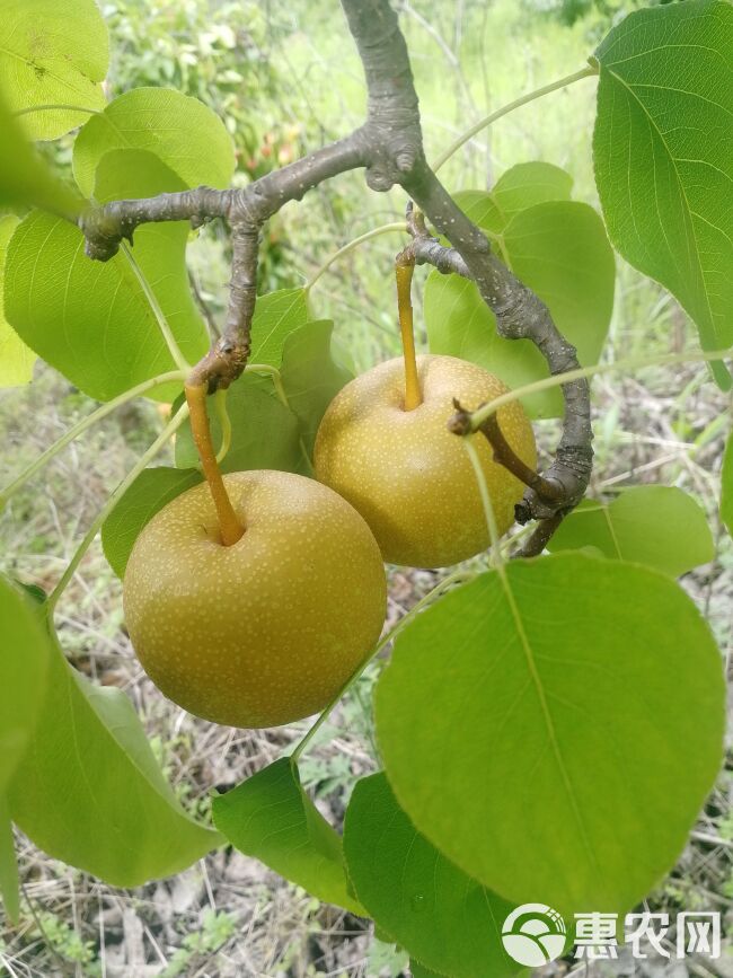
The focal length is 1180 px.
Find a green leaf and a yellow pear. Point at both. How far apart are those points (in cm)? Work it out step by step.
Green leaf: at (555, 727), depth ~ 28.3 cm
Yellow pear: at (255, 600), depth ~ 32.9 cm
Difference across the image ~ 8.1 cm
Depth difference = 32.9 - 28.3 = 4.6 cm
Straight-line distance = sqrt(difference across the image**2 + depth difference**2) = sqrt(8.1**2 + 4.6**2) = 9.3 cm
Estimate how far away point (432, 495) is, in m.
0.368
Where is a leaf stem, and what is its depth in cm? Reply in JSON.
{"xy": [114, 503], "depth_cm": 36.9}
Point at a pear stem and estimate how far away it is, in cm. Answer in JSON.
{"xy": [212, 465], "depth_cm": 33.5}
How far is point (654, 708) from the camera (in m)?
0.278
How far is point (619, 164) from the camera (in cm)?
36.8
